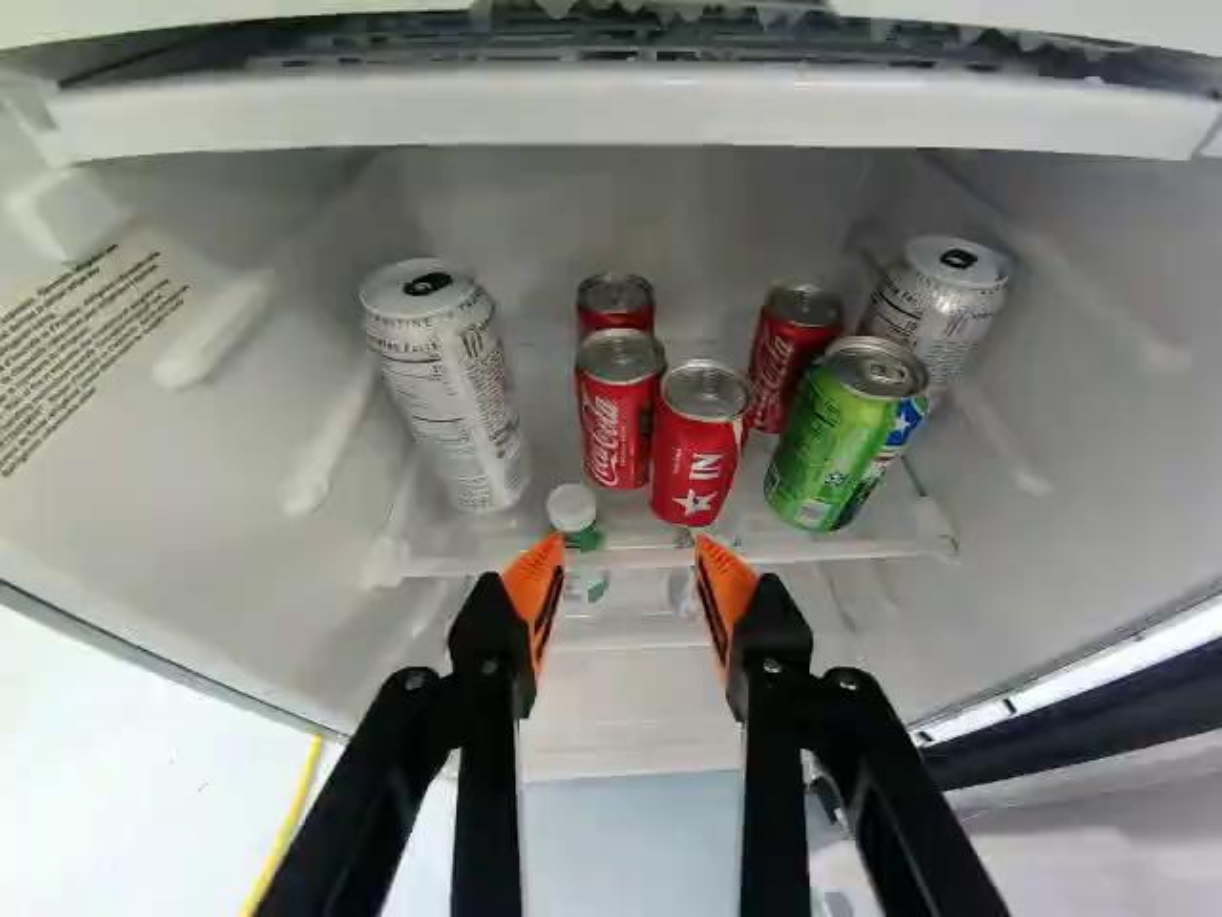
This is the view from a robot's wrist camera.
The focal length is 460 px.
Let's figure out how wide the green can at (x=842, y=415) is. Use mm. A rough figure will do. Return JSON.
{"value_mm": 52}
How wide must the gripper open to fit around the white can at (x=430, y=319)? Use mm. A rough figure will do. Return JSON.
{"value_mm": 59}
Guess the length of the green can at (x=842, y=415). Use mm. A rough figure will do. Return JSON.
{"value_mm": 125}
